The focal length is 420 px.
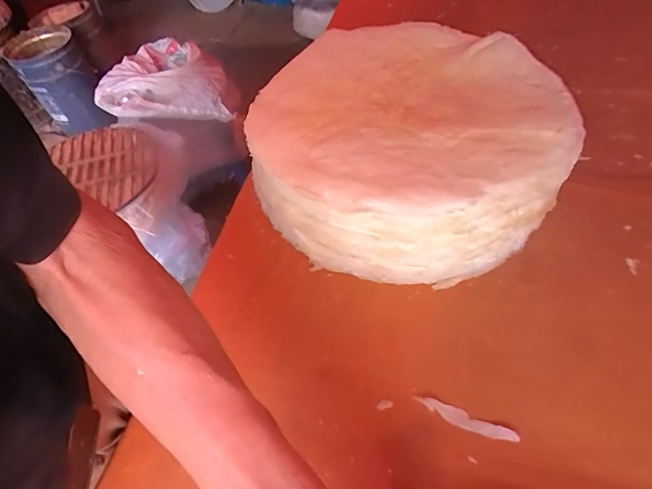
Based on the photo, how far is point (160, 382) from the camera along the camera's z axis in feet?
0.830

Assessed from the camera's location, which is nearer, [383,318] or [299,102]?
[383,318]

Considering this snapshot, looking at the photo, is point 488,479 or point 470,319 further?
point 470,319

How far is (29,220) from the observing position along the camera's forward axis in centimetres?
23.5

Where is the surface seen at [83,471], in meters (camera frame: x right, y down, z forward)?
(-0.179, 0.168, 0.307)

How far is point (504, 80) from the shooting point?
516 millimetres

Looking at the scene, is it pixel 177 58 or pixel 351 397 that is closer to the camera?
pixel 351 397

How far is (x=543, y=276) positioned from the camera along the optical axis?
0.470 metres

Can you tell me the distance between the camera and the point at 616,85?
2.323 feet

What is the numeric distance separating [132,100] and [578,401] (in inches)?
53.58

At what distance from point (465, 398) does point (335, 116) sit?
33.2 centimetres

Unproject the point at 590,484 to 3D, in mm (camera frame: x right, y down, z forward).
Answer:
(217, 197, 340)

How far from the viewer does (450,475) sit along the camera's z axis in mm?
354

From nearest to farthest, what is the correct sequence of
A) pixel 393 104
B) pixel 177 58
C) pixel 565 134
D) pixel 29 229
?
pixel 29 229, pixel 565 134, pixel 393 104, pixel 177 58

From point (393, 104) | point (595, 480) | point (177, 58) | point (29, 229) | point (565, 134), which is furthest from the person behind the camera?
point (177, 58)

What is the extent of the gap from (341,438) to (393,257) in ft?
0.601

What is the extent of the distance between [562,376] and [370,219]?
0.235 m

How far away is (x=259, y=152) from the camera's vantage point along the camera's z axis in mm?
467

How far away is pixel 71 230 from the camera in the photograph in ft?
0.838

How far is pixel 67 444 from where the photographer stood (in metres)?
0.288

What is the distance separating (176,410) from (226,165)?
4.450 feet

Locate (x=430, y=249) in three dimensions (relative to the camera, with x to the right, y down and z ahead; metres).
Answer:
(0.108, 0.005, 0.429)

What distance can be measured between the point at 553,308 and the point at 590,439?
0.436ft
